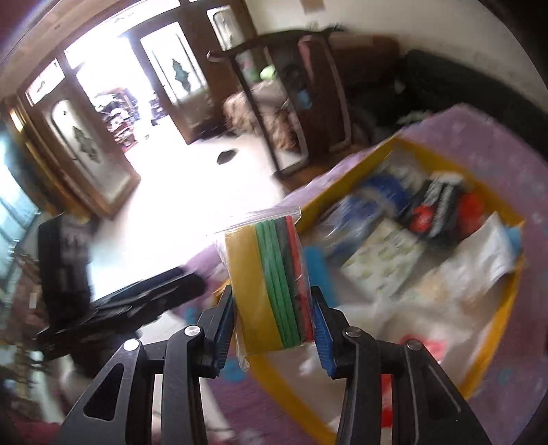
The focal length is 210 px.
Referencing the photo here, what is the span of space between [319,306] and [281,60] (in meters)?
0.735

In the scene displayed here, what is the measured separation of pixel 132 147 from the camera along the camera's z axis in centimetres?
363.2

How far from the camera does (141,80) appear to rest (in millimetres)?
3053

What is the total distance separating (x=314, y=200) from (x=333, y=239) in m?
0.044

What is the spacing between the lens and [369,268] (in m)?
0.163

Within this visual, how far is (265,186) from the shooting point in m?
1.496

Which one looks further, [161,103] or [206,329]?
[161,103]

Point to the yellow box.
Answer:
(507, 308)

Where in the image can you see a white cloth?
[480,257]

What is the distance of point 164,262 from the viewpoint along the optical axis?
1329 mm

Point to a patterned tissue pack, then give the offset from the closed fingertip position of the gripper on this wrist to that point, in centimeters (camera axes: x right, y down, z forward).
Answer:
(384, 260), offset (9.7, -1.5, 3.3)

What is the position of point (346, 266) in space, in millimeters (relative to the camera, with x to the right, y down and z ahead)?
(65, 26, 172)

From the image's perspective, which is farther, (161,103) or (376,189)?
(161,103)

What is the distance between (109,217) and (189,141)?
1504 millimetres

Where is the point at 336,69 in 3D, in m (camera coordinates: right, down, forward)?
(0.238, -0.609, 0.560)

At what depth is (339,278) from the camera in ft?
0.578

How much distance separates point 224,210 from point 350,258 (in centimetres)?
136.9

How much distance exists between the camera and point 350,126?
2.442 feet

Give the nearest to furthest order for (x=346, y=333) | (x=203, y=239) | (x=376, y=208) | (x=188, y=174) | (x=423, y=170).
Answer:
(x=346, y=333), (x=376, y=208), (x=423, y=170), (x=203, y=239), (x=188, y=174)

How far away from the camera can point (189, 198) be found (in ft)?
5.551
